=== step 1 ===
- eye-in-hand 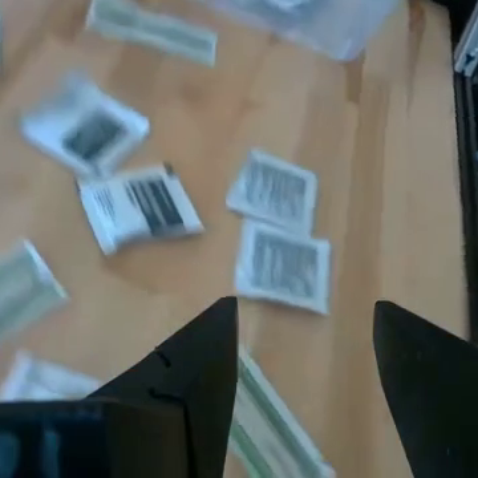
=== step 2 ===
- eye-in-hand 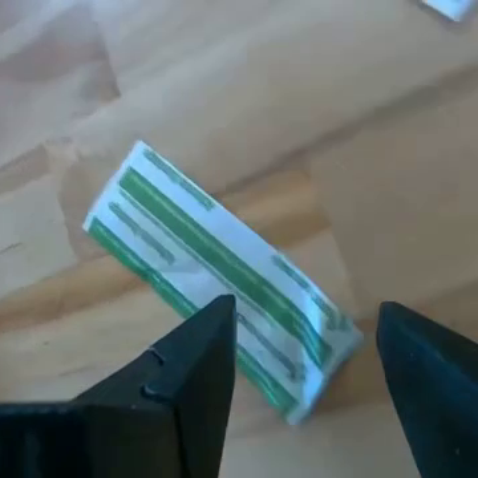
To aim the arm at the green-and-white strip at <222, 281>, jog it 0.024 m to the left and 0.004 m up.
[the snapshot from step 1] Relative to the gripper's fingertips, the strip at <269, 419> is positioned 0.012 m to the left, 0.100 m down and 0.074 m forward.
